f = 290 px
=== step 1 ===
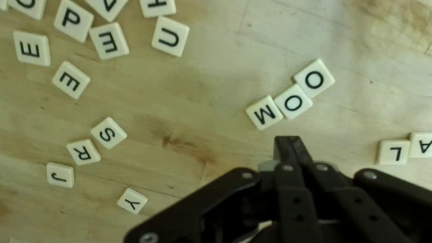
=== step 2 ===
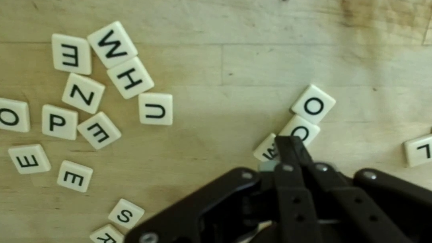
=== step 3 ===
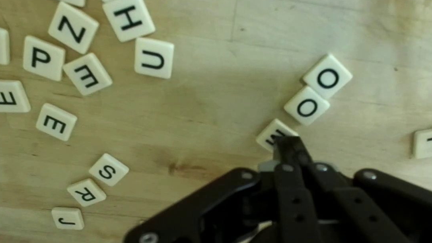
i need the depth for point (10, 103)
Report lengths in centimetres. 17.0 centimetres.
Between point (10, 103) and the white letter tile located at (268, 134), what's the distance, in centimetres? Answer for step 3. 14.7 centimetres.
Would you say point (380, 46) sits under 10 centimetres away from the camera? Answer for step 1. No.
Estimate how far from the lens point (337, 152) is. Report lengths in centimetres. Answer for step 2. 18.4 centimetres.
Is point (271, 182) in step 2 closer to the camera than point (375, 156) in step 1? Yes.
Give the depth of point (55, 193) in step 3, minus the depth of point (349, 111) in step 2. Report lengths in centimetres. 3.8 centimetres.
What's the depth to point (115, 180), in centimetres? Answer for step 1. 23.5 centimetres.
